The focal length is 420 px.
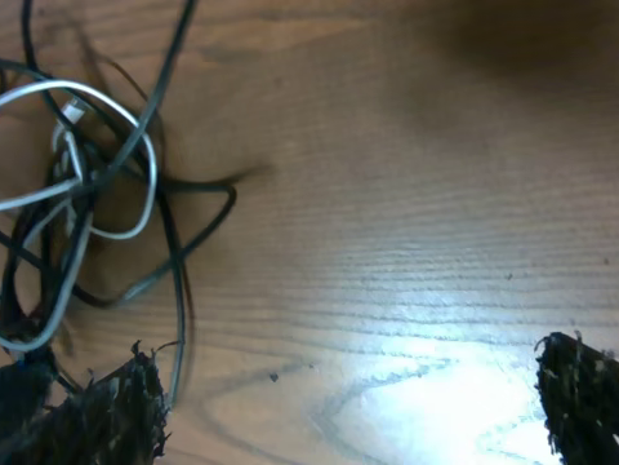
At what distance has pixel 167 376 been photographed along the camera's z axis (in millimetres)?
302

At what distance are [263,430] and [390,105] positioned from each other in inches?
8.51

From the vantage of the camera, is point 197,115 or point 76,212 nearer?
point 197,115

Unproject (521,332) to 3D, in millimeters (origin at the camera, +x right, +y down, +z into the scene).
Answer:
(105, 50, 200)

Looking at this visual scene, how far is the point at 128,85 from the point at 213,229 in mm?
109

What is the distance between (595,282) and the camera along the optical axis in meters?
0.183

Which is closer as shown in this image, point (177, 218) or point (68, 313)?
point (177, 218)

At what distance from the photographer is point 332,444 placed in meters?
0.255

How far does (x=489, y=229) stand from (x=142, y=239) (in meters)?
0.221

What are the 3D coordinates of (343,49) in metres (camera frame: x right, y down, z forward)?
(0.018, -0.095, 0.215)

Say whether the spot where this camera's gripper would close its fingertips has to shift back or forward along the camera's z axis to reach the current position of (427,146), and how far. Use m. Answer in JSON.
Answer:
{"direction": "forward", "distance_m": 0.111}

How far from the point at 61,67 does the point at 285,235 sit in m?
0.202

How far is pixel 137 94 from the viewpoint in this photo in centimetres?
27.5

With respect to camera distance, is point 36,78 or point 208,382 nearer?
point 208,382

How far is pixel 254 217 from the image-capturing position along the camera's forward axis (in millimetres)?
253

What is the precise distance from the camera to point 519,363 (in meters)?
0.203

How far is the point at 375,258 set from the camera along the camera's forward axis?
0.225 metres

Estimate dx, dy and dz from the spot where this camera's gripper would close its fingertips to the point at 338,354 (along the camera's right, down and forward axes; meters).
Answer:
(0.011, 0.037, 0.149)

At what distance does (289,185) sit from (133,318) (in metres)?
0.159

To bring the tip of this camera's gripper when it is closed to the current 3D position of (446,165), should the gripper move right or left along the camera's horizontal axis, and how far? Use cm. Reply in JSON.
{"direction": "right", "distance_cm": 6.2}

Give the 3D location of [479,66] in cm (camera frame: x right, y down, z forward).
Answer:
(8.0, -7.8, 19.0)

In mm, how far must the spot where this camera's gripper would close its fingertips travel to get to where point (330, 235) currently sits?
144

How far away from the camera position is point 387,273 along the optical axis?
0.735 ft

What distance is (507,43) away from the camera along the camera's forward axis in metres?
0.184

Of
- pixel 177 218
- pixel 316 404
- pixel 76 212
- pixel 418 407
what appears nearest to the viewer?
pixel 418 407

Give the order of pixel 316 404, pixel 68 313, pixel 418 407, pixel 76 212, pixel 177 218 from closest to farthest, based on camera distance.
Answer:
pixel 418 407
pixel 316 404
pixel 177 218
pixel 76 212
pixel 68 313

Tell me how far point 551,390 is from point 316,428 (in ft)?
0.669
